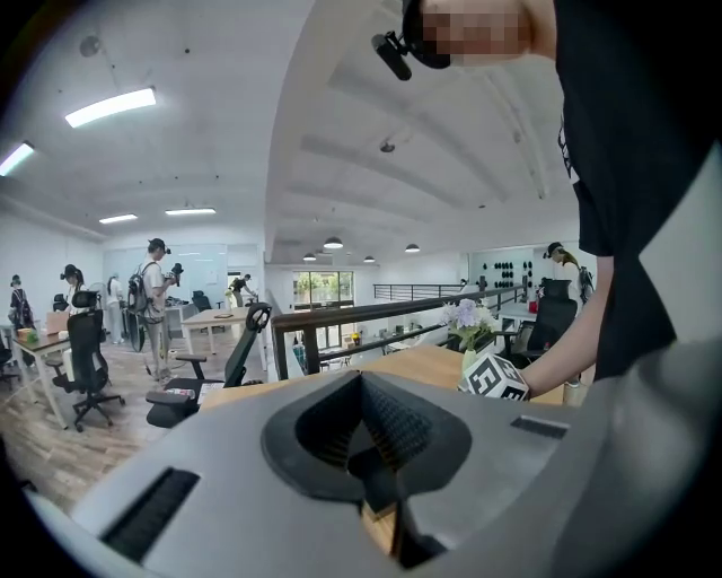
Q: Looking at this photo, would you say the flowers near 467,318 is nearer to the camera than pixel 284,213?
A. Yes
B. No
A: A.
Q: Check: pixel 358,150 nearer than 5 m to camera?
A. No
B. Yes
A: B.
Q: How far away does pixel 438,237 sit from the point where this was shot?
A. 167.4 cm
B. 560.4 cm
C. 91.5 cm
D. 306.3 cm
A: B.
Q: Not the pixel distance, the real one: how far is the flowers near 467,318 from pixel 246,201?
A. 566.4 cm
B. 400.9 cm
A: A.
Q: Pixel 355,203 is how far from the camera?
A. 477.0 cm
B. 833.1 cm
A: A.
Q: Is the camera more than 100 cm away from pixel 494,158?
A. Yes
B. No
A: A.
